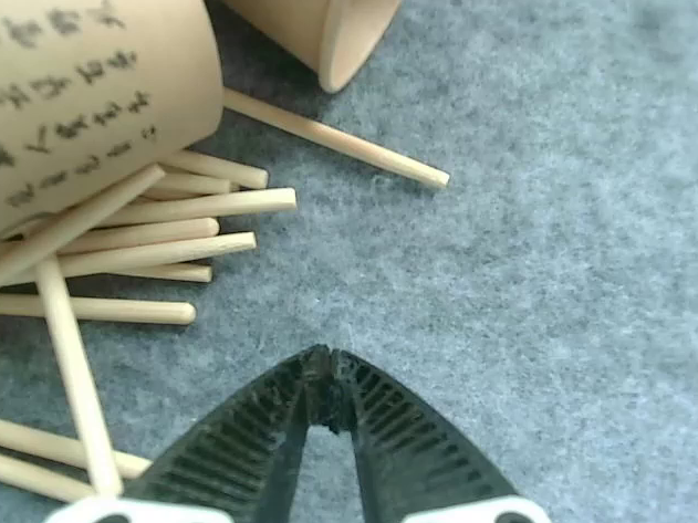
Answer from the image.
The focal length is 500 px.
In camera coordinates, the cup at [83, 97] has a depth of 0.090 m.
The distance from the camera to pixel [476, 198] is 0.146 m.
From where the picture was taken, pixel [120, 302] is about 0.131 m away.
